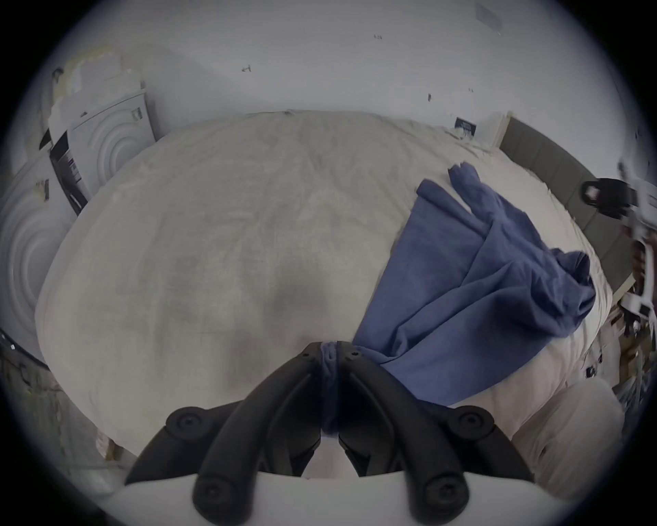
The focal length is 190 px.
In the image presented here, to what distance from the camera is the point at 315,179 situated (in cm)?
27.5

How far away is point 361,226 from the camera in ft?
0.726

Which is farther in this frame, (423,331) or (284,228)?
(284,228)

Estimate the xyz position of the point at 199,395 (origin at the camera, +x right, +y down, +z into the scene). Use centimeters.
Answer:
(-10.0, 10.2, 10.6)

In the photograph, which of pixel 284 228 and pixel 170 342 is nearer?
pixel 170 342

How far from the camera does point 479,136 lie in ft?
2.802

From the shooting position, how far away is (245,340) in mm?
138

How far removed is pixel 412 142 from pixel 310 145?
324mm

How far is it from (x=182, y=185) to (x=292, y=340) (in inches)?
13.14

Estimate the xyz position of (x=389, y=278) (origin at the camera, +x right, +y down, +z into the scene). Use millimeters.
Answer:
(58, 14, 177)

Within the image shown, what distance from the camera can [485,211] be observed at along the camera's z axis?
267 mm

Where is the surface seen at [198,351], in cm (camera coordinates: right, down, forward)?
(-10.7, 7.3, 12.7)

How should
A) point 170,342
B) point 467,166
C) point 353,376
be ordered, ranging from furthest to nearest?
1. point 467,166
2. point 170,342
3. point 353,376

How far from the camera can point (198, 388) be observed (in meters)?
0.109

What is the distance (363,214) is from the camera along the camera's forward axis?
234 mm

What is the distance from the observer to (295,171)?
0.287 m

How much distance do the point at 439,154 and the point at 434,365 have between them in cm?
54.7

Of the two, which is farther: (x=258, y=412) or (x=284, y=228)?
(x=284, y=228)

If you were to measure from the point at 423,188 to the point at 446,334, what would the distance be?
0.233 m

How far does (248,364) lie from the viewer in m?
0.127

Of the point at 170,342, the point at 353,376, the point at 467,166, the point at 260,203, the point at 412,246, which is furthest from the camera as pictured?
the point at 467,166

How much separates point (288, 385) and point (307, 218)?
0.610ft

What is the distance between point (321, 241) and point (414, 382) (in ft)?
0.524
